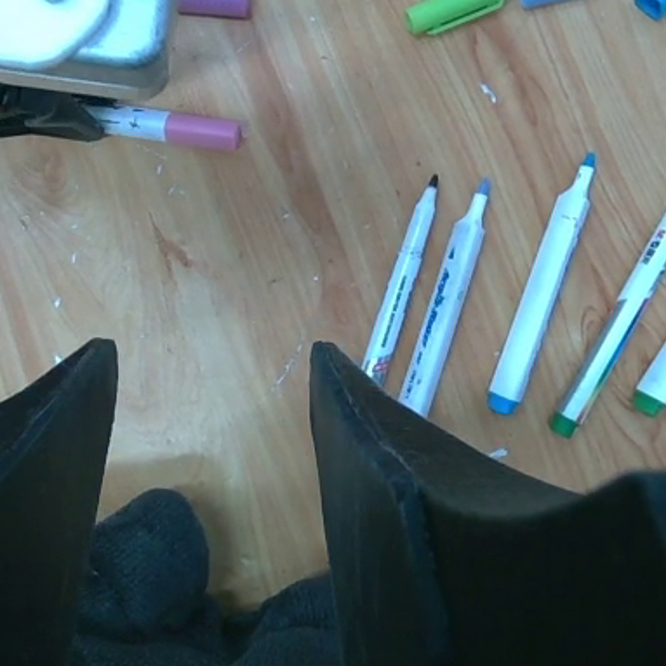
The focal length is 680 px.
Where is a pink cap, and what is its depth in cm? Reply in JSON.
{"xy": [193, 131], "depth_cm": 28.4}
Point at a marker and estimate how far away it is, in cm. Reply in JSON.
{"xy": [571, 206], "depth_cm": 27.0}
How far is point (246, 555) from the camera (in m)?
0.294
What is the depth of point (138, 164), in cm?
29.7
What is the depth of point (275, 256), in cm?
29.1
